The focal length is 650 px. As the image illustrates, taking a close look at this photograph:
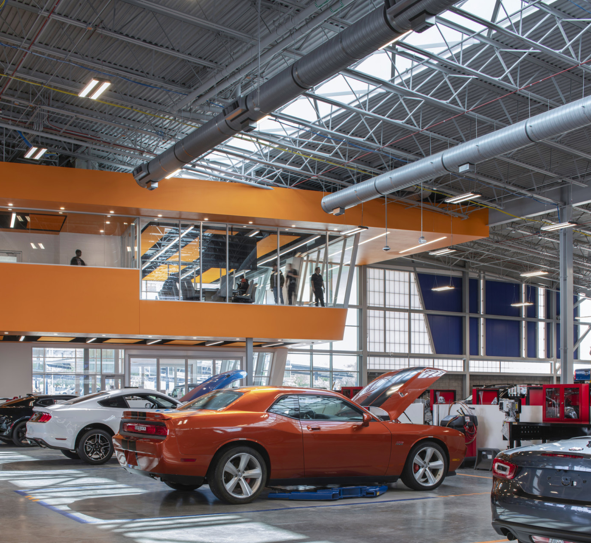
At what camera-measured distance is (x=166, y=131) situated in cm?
1948

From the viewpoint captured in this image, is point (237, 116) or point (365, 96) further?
point (365, 96)

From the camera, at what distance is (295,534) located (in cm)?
618

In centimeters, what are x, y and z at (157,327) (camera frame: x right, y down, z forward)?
(-419, 172, 1974)

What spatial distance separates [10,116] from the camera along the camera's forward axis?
61.9 feet

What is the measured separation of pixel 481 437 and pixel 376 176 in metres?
8.66

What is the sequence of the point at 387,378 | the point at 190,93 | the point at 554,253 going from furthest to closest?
the point at 554,253
the point at 190,93
the point at 387,378

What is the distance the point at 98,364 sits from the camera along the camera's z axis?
23.1 meters

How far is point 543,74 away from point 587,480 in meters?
14.2

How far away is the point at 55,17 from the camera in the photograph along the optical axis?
13.5 m

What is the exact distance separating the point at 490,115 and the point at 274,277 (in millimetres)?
8442

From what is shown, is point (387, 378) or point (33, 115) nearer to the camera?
point (387, 378)

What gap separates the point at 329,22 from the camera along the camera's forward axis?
44.4 ft

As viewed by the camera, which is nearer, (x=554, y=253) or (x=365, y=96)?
(x=365, y=96)

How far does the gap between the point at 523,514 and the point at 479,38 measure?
11.9 metres

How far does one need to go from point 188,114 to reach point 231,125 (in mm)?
4373

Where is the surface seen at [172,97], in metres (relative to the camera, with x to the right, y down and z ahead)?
(-3.26, -4.62, 17.37)

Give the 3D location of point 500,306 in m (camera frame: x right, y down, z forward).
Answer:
(13.39, 2.29, 42.63)

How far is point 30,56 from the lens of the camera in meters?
15.7

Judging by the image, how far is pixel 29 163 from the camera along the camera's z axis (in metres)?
22.1

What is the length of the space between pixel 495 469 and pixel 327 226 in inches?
692

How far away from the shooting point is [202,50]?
602 inches

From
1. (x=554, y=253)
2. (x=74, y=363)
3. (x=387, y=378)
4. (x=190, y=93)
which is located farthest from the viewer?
(x=554, y=253)
